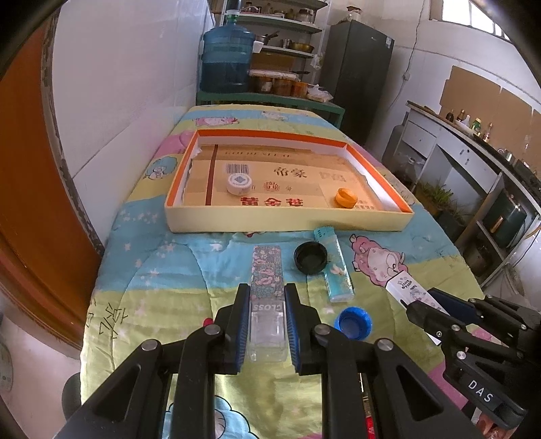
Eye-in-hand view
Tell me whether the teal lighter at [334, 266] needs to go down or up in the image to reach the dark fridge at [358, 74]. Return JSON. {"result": "up"}
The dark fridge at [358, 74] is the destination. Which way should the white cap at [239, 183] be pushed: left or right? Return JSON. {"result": "right"}
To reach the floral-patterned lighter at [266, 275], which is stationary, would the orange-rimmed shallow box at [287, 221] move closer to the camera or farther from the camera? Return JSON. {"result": "closer"}
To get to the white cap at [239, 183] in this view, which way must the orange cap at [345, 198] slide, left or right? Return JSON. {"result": "left"}
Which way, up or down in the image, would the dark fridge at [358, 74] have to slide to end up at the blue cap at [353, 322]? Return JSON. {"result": "down"}
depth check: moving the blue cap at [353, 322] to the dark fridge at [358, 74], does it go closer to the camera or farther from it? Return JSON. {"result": "farther"}
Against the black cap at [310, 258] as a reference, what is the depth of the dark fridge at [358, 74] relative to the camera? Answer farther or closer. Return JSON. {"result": "farther"}
